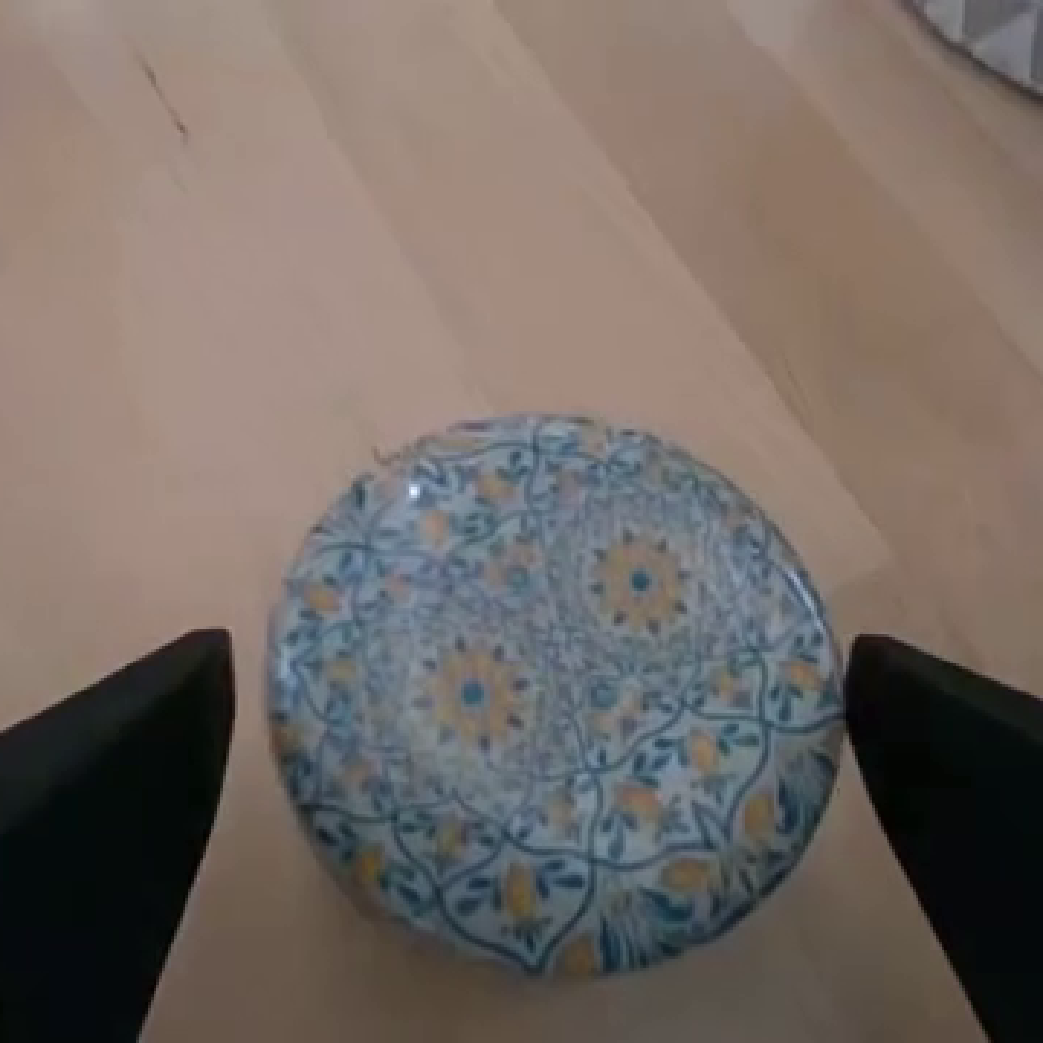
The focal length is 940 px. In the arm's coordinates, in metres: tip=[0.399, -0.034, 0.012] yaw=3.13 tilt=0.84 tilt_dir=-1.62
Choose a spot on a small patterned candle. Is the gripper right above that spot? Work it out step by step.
Small patterned candle: at (549, 690)
Going straight down, the gripper lands at: (552, 674)
Error right in the image ≈ -0.002 m
Error up in the image ≈ -0.004 m
Image right, in the arm's axes = (cos(yaw), sin(yaw)) = (cos(3.13), sin(3.13)) = (-1.000, 0.012)
Image up, in the arm's axes = (-sin(yaw), cos(yaw)) = (-0.012, -1.000)
Move = error right × image right + error up × image up = -0.002 × (-1.000, 0.012) + (-0.004) × (-0.012, -1.000) = (0.002, 0.004) m
New position = tip + move = (0.399, -0.034) + (0.002, 0.004) = (0.401, -0.030) m
Length of the move = √(0.002² + 0.004²) = 0.004 m
Lined up (within 0.02 m)? 0.004 < 0.02, so yes
